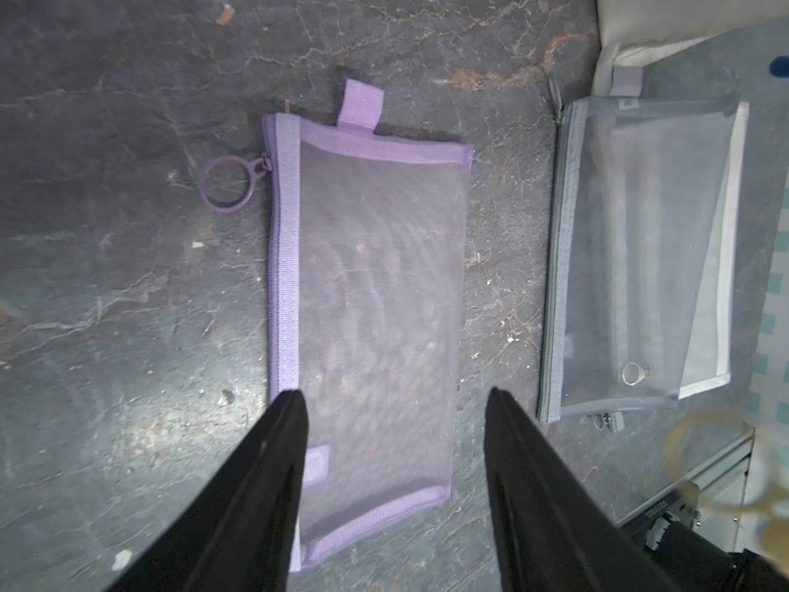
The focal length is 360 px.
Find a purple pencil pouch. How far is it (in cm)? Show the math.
Pixel: (369, 214)
Endpoints: (365, 84), (378, 529)
Span in the image = √((378 - 365)² + (529 - 84)²) = 445 px
Physical span ≈ 24.0 cm
Distance from the camera = focal length × physical span / span in the image = 360 × 24.0 / 445 = 19.4 cm
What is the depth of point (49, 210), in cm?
13.1
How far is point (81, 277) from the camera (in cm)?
13.8
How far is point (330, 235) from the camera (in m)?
0.184
